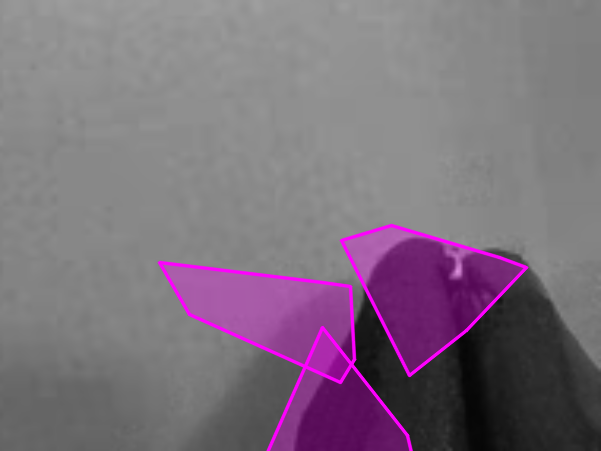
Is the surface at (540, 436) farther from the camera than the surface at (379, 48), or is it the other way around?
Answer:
the surface at (379, 48)
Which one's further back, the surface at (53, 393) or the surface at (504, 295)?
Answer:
the surface at (53, 393)
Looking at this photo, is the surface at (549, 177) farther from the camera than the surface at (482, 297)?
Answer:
yes
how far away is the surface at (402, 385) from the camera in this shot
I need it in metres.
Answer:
around 0.065 m
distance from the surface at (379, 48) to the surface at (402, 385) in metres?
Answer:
around 0.075 m
